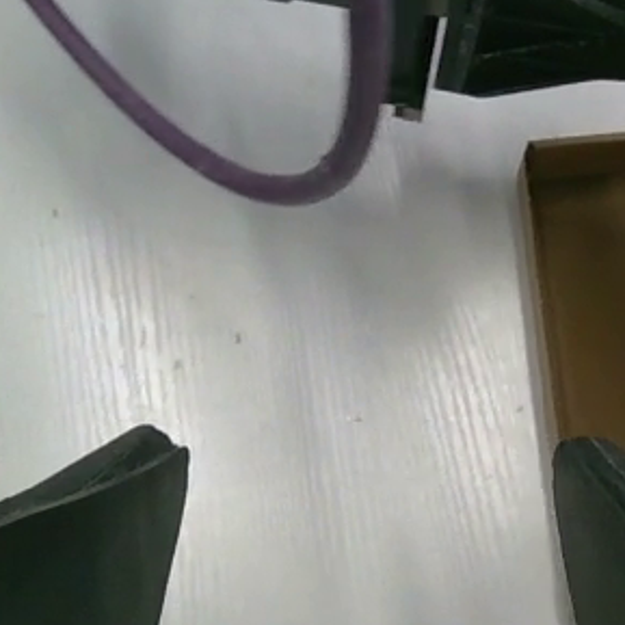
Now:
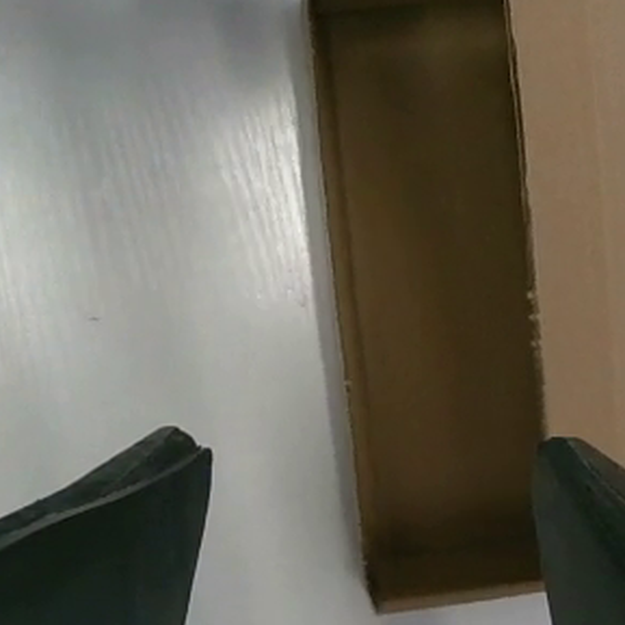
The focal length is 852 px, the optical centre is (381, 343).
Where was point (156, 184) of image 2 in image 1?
[410, 317]
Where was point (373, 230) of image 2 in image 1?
[581, 350]
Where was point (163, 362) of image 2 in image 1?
[412, 455]
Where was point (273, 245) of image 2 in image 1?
[500, 363]
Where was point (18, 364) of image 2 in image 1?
[301, 454]
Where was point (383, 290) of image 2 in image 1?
[593, 399]
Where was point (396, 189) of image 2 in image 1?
[599, 318]
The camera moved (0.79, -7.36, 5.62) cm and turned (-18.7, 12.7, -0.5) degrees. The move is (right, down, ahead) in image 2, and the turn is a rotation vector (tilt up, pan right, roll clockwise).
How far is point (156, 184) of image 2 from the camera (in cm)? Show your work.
Match in image 1: (410, 317)
Lens distortion: small
Corrected for the turn = (410, 317) rotated by (18.7, -12.7, 0.5) degrees = (214, 20)
Shift in y = 20 - 184 = -164 px
Pixels from centre = 20 - 343 = -323 px
Depth = (focal length * move down - pixels from centre * move ahead) / shift = (852 * (-7.36) - (-323) * 5.62) / (-164) = (-6270.72 - (-1815.26)) / (-164) = -4455.46 / (-164) = 27.2 cm
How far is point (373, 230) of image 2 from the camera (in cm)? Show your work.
Match in image 1: (581, 350)
Lens distortion: small
Corrected for the turn = (581, 350) rotated by (18.7, -12.7, 0.5) degrees = (393, 66)
Shift in y = 66 - 230 = -164 px
Pixels from centre = 66 - 343 = -277 px
Depth = (focal length * move down - pixels from centre * move ahead) / shift = (852 * (-7.36) - (-277) * 5.62) / (-164) = (-6270.72 - (-1556.74)) / (-164) = -4713.98 / (-164) = 28.7 cm
